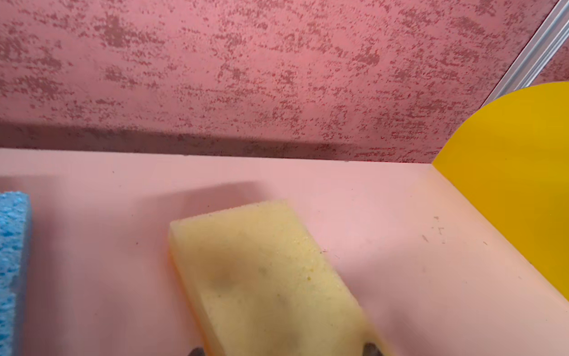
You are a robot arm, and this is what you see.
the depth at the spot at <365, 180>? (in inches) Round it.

Depth: 11 inches.

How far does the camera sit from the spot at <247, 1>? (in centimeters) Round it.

I'd say 29 centimeters.

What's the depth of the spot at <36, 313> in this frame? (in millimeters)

That's 116 millimeters.

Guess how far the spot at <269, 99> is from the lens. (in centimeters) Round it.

It's 37 centimeters away.

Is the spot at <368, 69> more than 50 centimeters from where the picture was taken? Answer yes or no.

no

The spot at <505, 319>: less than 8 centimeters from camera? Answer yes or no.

no

